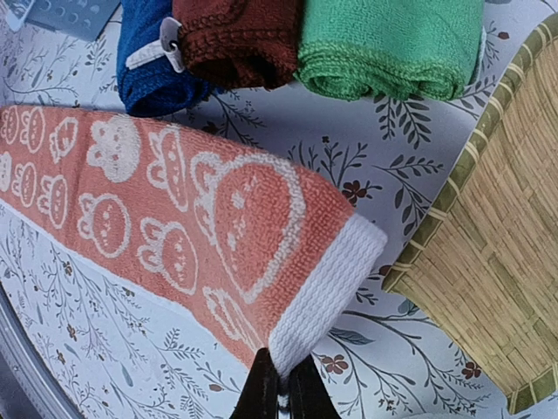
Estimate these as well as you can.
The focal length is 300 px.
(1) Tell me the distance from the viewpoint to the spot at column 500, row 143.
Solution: 112 mm
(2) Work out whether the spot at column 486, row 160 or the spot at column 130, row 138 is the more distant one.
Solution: The spot at column 130, row 138
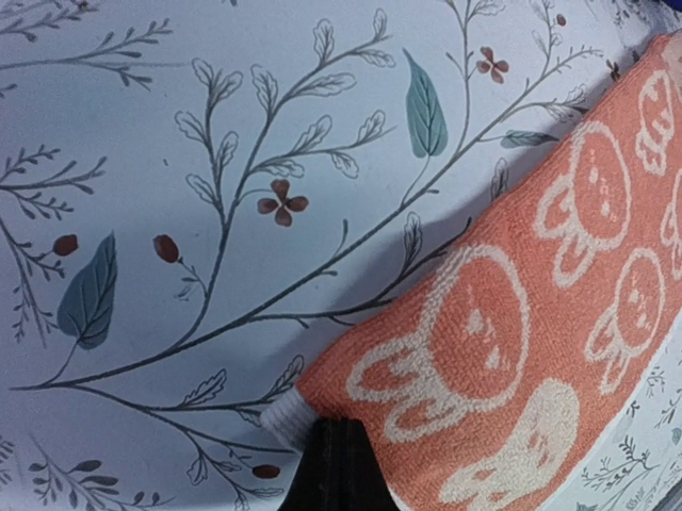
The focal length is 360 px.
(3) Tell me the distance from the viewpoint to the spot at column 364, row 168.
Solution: 99 mm
